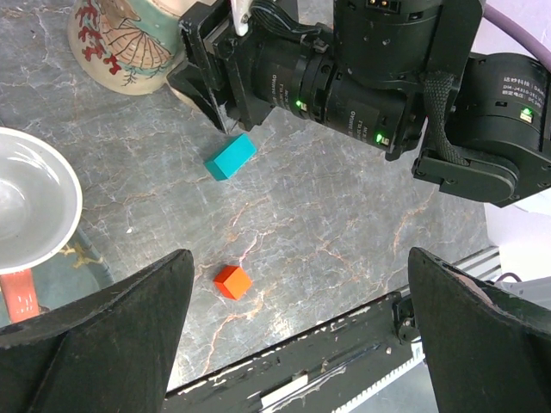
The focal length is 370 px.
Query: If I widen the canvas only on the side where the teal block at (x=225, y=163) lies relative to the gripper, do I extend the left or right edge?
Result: Left.
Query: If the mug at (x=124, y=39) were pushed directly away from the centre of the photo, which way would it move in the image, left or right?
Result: Left.
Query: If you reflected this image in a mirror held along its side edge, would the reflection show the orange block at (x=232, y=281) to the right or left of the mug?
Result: Left.
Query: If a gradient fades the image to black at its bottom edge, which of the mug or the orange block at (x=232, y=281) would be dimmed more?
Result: The orange block.
